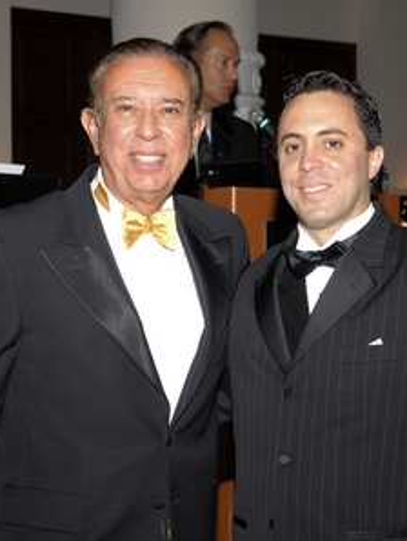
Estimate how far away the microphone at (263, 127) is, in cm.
389.5
